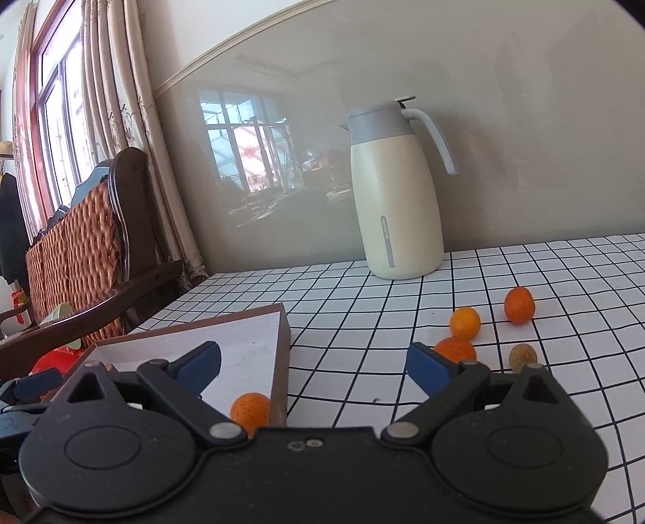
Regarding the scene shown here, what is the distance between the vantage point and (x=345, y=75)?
0.472 meters

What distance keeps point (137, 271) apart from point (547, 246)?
872 millimetres

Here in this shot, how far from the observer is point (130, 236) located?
2.076ft

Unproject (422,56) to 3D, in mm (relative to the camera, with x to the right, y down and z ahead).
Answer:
(188, -383, 405)

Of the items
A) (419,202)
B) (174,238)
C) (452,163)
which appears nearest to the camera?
(452,163)

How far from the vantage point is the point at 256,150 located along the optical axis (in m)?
0.606

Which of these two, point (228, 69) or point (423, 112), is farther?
point (228, 69)

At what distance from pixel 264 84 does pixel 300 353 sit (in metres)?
0.536

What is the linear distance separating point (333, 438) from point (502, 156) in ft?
1.777

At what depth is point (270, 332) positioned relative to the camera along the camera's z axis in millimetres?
372

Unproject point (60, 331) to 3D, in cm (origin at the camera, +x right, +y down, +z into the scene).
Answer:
(-48.4, 10.9, 40.8)

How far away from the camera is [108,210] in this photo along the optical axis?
62.0 centimetres

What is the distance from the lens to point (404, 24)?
0.387 metres

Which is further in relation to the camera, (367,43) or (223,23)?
(223,23)

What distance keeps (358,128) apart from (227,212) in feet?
1.356

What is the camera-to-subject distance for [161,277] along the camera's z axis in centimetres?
66.3

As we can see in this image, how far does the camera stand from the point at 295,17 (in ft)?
1.473

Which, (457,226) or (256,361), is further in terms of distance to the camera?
(457,226)

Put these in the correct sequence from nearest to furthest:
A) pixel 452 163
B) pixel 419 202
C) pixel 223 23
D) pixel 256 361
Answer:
pixel 256 361 → pixel 452 163 → pixel 419 202 → pixel 223 23

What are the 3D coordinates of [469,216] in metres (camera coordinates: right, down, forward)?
(0.278, -0.103, 0.487)

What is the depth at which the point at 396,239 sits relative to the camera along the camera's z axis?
0.420 meters

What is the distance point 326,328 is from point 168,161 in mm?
620

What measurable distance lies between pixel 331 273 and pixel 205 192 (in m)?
0.398
